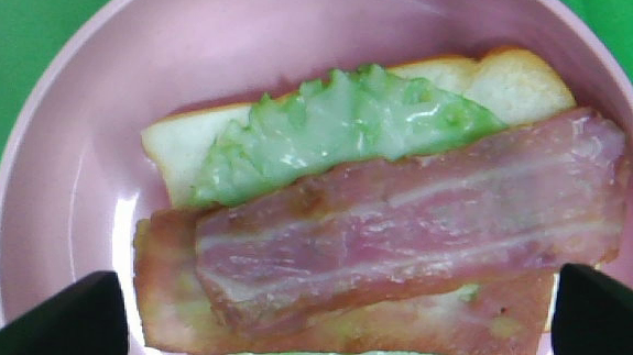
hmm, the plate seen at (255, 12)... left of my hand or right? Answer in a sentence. Relative to the end effector, the plate seen at (255, 12) falls on the left.
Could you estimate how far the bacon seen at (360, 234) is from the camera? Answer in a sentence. The depth at the bacon seen at (360, 234) is 6.5 inches.
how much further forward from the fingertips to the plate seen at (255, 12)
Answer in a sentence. The forward distance from the fingertips along the approach axis to the plate seen at (255, 12) is 3.0 inches.
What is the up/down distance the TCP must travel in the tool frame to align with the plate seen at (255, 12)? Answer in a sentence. In the gripper's frame, the plate seen at (255, 12) sits relative to its pointing line, up or down, at 2.2 inches up.
